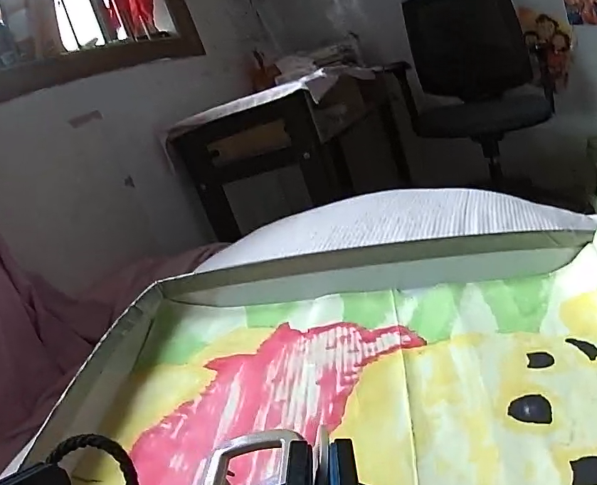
Operator: Using depth, how far is the surface at x=420, y=291 from the surface at x=516, y=77?
Robot: 1.594 m
Operator: distance from camera to the surface at x=1, y=111?
Robot: 0.684 m
Operator: Tell me the distance from the viewpoint to the surface at x=409, y=141.
Robot: 2.006 m
Operator: I'm trying to figure out if the surface at x=420, y=291 or the surface at x=516, y=77 is closer to the camera. Which?
Robot: the surface at x=420, y=291
Operator: Where along the depth axis is the surface at x=205, y=98, counting from the camera?
Robot: 1.299 m
Operator: camera to the surface at x=188, y=257 distance pls
Robot: 0.863 m
Operator: Tell me the distance between the camera and the surface at x=156, y=408.
Robot: 0.240 m
